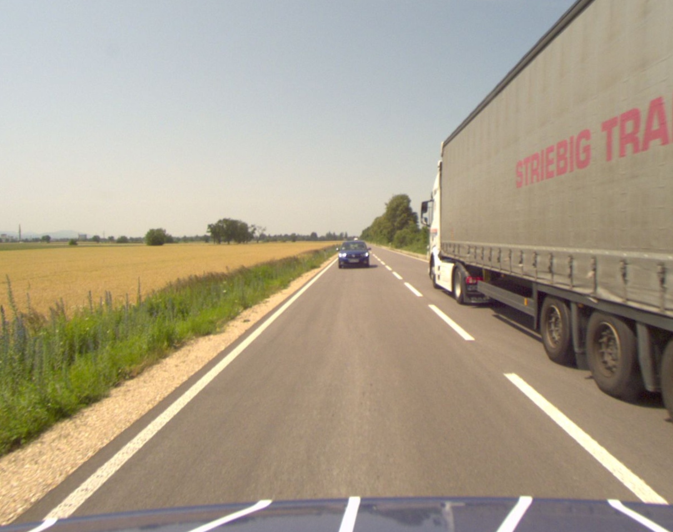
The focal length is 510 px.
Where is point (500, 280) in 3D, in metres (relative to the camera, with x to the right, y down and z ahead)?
(2.71, 0.23, 8.15)

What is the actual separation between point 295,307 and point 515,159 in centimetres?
723

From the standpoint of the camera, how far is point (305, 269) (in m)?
27.7

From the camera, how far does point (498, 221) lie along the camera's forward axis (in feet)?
26.3

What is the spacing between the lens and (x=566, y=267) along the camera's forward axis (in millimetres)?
5644

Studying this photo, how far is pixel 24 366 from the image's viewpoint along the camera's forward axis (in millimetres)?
6070

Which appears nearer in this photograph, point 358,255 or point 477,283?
point 477,283

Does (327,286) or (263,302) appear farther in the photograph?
(327,286)

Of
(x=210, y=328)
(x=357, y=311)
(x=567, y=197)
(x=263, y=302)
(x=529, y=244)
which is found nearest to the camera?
(x=567, y=197)

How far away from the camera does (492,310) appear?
9227 millimetres

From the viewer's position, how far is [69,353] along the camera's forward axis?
727 cm

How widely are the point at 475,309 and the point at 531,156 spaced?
428 cm

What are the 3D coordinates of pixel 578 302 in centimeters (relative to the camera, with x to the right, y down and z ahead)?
(249, 36, 507)

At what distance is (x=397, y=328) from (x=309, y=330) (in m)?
1.64

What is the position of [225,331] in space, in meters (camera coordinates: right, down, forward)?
(-2.15, 1.28, 10.22)

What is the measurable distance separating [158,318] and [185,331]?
1076 mm

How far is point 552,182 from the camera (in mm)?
5718

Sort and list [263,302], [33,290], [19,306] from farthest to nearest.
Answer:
[33,290], [19,306], [263,302]

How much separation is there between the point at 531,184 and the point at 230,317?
23.4 feet

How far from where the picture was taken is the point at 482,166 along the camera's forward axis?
9.27 metres

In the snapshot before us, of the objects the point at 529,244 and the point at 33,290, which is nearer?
the point at 529,244

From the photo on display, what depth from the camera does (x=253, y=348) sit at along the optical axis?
26.7 ft

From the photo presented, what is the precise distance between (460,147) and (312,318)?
16.5 ft
